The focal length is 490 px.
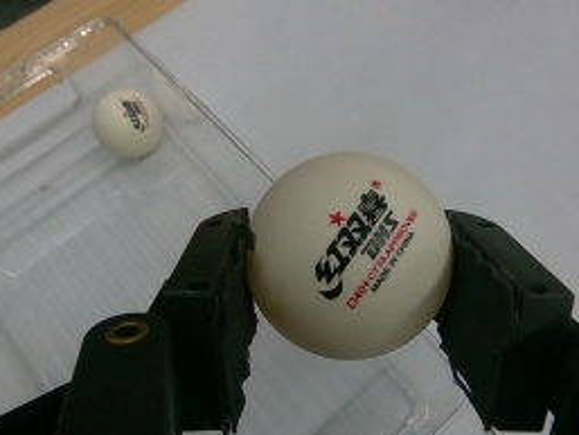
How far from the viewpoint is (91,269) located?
0.28 m

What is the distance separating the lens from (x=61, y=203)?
0.993ft

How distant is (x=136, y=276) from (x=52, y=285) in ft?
0.16

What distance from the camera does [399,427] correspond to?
24.1 centimetres

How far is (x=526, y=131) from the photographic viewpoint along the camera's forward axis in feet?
1.01

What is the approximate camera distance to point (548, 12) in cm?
34.8

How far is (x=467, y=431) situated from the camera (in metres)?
0.24

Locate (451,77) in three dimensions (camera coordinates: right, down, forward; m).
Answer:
(0.109, -0.093, 0.328)

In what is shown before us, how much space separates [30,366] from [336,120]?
229 mm

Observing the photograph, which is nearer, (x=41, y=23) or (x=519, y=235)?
(x=519, y=235)

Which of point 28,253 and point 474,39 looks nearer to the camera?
point 28,253

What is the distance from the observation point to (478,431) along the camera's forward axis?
239 millimetres

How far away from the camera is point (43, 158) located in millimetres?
316

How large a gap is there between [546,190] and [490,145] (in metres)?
0.04

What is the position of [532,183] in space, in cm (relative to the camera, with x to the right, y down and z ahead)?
(14.8, -2.0, 29.4)

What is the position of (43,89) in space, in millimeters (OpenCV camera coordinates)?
(-168, -88, 340)

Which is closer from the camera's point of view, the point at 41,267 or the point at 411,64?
the point at 41,267

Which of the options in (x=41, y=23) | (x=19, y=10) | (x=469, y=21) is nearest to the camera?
(x=469, y=21)

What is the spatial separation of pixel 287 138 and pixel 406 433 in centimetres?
18.5

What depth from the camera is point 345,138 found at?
313mm

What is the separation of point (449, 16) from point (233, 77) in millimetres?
160

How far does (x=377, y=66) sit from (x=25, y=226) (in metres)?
0.25

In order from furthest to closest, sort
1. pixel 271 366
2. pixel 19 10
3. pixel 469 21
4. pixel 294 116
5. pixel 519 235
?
1. pixel 19 10
2. pixel 469 21
3. pixel 294 116
4. pixel 519 235
5. pixel 271 366
